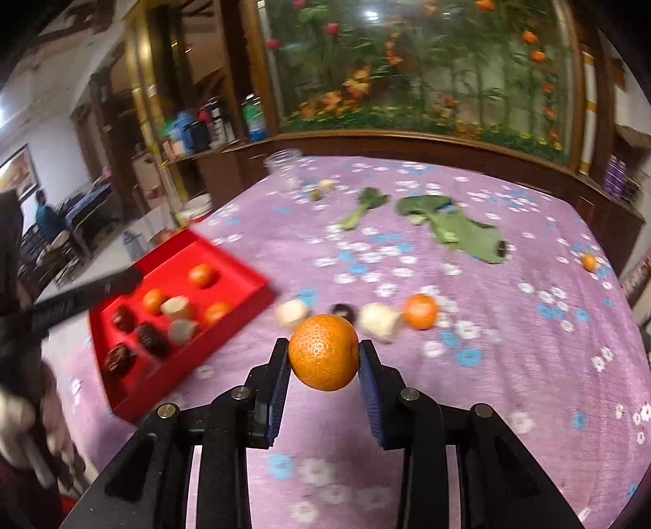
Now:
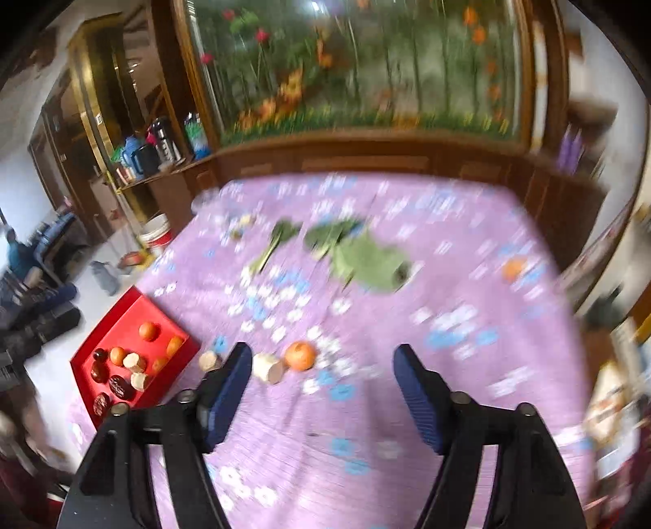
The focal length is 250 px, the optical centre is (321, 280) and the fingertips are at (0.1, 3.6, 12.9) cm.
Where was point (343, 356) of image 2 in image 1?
[463, 317]
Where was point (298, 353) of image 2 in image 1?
[423, 306]
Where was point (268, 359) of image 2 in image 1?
[388, 309]
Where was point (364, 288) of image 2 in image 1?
[469, 257]
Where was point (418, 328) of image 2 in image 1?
[524, 299]
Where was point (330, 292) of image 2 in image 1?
[437, 256]
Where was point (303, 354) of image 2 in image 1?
[428, 308]
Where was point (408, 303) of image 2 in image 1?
[511, 277]
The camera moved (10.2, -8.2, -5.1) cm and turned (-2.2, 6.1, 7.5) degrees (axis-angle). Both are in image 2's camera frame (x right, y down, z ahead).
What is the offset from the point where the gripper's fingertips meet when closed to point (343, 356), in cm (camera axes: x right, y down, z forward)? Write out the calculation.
In image 1: (463, 317)
Lens distortion: too large to triangulate
Estimated depth ≈ 30.2 cm
Right of the camera ≈ 2.7 cm
Down from the camera ≈ 9.4 cm
From the fingertips = (right, down, depth) - fingertips = (2.7, 9.4, 30.2) - (0.1, 3.6, 12.9) = (2.6, 5.8, 17.3) cm
Would the fingertips close on that exact spot? no
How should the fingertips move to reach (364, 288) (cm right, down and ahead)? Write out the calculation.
In image 1: (469, 257)
Lens distortion: too large to triangulate
Estimated depth ≈ 37.4 cm
Right of the camera = (x - centre x) * depth / focal length = (364 - 321) * 37.4 / 250 = 6.4 cm
Down from the camera = (y - centre y) * depth / focal length = (288 - 280) * 37.4 / 250 = 1.2 cm
From the fingertips = (right, down, depth) - fingertips = (6.4, 1.2, 37.4) - (0.1, 3.6, 12.9) = (6.3, -2.4, 24.5) cm
Would the fingertips close on that exact spot? no
